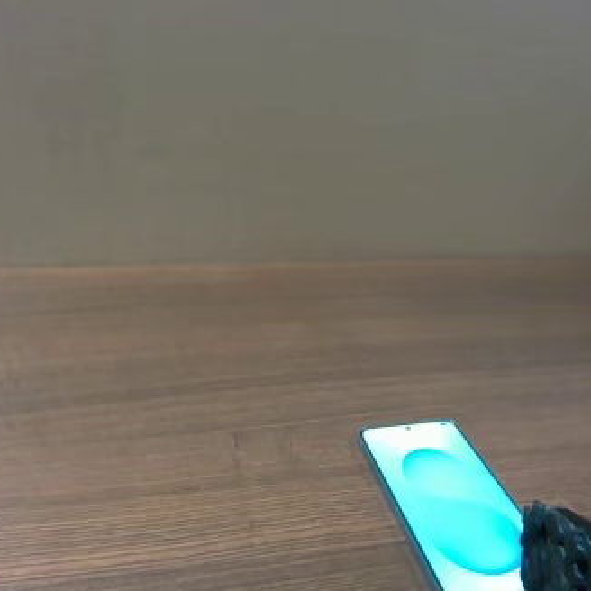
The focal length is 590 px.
Query: sideways move needed to align with the phone, in m? A rough figure will do. Digits only. Use signs: + is right.
Result: 0.11
Query: Give the along-axis distance from the fingertip plane to the phone. [m] A rough figure will do. Digits only.
Result: 0.18
